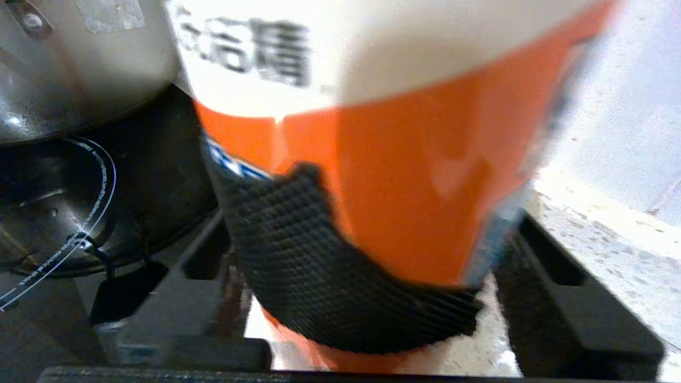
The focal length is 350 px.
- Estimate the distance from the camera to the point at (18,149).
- Around 0.264 m.
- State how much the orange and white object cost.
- I can't tell its price from the photo.
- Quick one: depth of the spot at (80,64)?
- Around 0.252 m.
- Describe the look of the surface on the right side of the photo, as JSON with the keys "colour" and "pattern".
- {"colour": "whitish", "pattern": "speckled"}
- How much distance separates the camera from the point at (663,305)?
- Around 0.155 m.
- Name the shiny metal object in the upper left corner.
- A metal pot
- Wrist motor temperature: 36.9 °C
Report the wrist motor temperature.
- 36.9 °C
